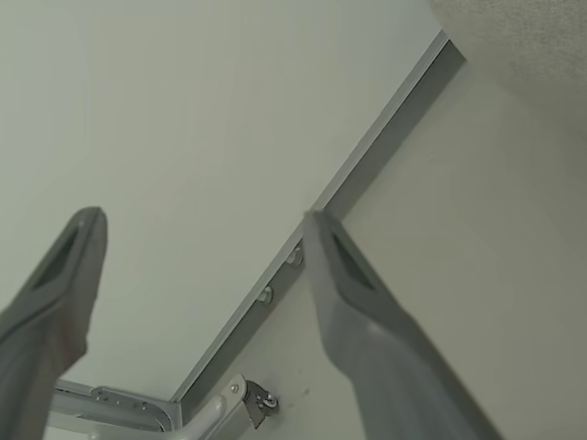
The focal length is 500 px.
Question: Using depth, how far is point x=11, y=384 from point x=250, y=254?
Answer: 76.6 cm

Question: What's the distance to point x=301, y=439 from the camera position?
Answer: 77.9 cm

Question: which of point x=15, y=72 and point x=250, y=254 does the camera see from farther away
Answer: Point x=250, y=254

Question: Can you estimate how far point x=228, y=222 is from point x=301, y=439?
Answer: 34.3 cm

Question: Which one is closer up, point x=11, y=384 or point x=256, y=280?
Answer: Point x=11, y=384

